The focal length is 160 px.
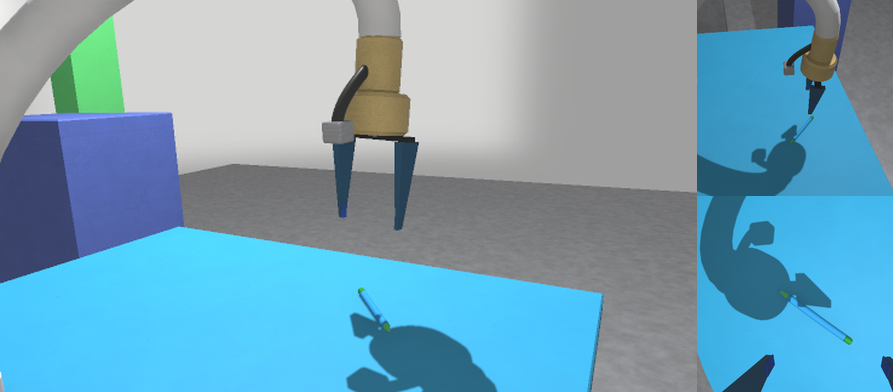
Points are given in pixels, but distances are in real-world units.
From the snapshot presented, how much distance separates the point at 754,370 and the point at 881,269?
0.202 m

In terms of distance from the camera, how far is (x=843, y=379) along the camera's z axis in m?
0.217

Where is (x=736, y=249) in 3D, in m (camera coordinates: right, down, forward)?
(-0.095, -0.070, 0.235)

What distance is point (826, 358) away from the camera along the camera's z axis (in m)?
0.219

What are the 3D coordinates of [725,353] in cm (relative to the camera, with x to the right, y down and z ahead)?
(-12.8, 10.4, 25.1)

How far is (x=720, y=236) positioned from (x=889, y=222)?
0.276 m

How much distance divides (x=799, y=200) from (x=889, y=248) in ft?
0.509

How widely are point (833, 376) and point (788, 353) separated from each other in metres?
0.081

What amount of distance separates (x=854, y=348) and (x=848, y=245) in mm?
151

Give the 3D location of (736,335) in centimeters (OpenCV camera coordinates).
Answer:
(-9.8, 6.6, 24.4)

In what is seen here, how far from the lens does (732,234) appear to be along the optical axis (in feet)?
0.773

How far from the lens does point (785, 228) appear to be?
0.219 metres

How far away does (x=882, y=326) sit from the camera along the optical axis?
0.201m

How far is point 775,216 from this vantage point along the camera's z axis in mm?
221

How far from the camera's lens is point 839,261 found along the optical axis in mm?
208

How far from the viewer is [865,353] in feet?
0.683

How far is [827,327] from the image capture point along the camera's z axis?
0.207 m

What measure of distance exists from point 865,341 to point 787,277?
148mm
